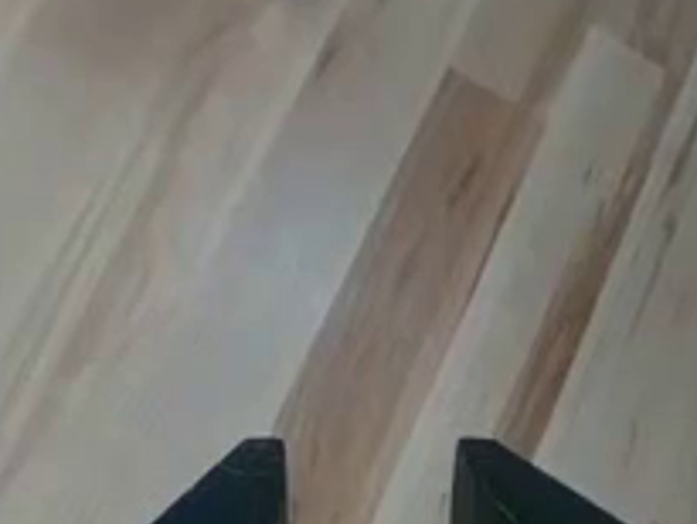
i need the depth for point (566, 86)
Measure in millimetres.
428 mm

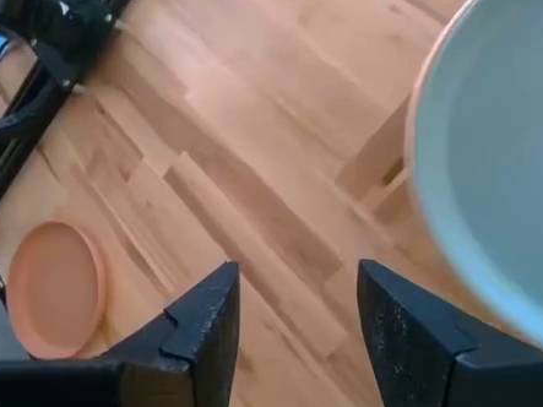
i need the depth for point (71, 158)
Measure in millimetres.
559 mm

